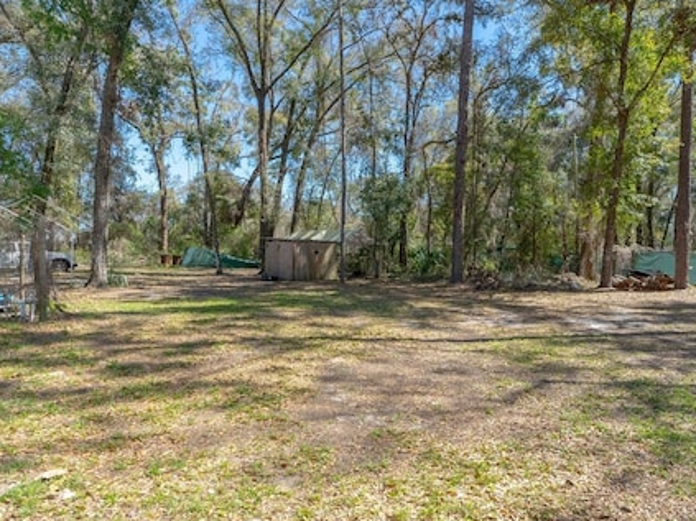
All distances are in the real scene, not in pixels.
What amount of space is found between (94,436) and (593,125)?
1534cm

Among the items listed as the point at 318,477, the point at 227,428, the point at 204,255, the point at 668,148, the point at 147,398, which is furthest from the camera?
the point at 204,255

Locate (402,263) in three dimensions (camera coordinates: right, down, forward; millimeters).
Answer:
(2465, 158, 21397)

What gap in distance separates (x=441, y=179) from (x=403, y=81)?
225 inches

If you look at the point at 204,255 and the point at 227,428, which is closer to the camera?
the point at 227,428

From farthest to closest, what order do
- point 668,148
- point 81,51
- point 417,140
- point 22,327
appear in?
point 417,140 → point 668,148 → point 81,51 → point 22,327

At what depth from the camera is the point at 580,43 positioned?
13.8 metres

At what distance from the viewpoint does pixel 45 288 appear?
843 cm

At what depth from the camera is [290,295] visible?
13.5 meters

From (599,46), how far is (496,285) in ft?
24.4

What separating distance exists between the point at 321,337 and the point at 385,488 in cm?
467

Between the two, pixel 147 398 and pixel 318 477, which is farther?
pixel 147 398

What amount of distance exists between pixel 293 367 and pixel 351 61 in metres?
21.3

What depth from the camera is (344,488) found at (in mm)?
2692

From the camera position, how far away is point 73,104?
16.0 metres

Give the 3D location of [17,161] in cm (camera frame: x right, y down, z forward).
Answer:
(-597, -179, 953)

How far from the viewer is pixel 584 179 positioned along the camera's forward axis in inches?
596

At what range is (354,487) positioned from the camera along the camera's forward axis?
2708mm

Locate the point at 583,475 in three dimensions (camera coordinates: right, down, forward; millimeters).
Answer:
(1400, 1280, 2749)

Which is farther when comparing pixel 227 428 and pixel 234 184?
pixel 234 184

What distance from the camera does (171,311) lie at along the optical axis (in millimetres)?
9965

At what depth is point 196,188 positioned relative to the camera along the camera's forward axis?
34.7 metres

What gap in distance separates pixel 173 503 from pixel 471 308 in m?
8.97
